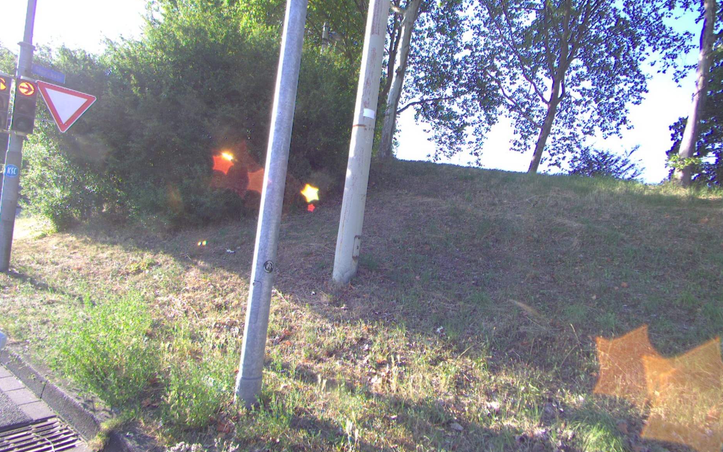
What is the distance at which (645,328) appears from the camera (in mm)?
4278

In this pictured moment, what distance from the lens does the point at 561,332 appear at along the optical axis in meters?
4.27

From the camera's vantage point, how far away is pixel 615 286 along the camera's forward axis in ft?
17.9

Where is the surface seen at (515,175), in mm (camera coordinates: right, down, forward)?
(4689, -1478, 11644)

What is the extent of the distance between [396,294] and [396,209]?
14.2ft

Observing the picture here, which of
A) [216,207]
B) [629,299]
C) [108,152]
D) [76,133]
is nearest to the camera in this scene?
[629,299]

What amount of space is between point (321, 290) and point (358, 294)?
1.82 ft

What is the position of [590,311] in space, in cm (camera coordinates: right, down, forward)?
(286, 103, 471)

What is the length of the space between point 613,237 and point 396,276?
439cm

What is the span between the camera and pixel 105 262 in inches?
287

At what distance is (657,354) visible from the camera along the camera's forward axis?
3721mm

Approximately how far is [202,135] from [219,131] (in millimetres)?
490

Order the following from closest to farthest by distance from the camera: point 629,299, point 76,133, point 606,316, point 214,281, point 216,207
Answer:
point 606,316, point 629,299, point 214,281, point 216,207, point 76,133

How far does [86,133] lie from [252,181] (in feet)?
13.3

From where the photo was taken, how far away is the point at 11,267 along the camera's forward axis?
6710 millimetres

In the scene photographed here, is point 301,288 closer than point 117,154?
Yes

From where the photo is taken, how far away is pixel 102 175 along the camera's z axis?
940 cm

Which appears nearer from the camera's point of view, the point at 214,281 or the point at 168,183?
the point at 214,281

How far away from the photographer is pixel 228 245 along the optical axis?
24.5 feet

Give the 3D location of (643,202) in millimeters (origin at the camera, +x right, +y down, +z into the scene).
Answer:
(6499, -518, 8768)

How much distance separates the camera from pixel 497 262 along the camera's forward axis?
6456 millimetres

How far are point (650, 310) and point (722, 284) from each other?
179cm
